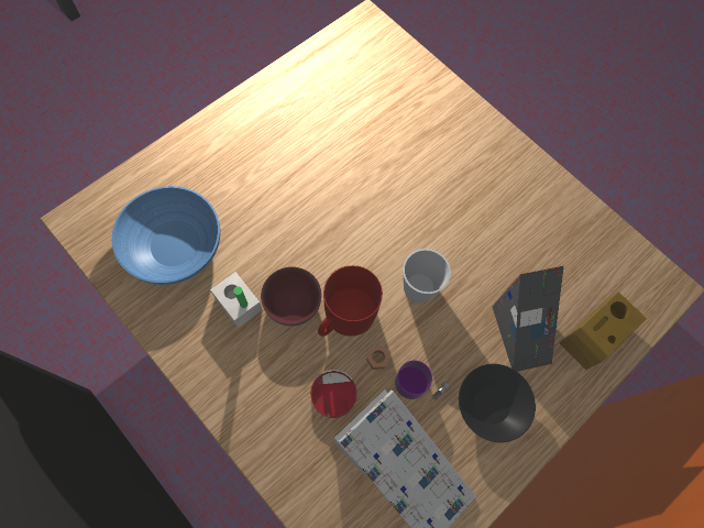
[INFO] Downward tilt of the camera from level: 68°
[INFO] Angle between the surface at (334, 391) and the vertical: 90°
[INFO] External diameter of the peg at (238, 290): 1.2 cm
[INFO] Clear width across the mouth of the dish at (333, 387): 6.7 cm
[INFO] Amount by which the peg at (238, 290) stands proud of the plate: 6.4 cm
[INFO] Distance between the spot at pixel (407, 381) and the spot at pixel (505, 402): 15.3 cm
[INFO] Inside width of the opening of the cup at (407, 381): 4.8 cm
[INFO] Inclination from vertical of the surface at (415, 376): 89°
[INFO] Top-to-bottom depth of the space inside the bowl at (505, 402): 2.9 cm
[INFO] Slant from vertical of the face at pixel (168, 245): 90°
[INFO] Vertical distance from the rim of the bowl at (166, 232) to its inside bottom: 4.9 cm
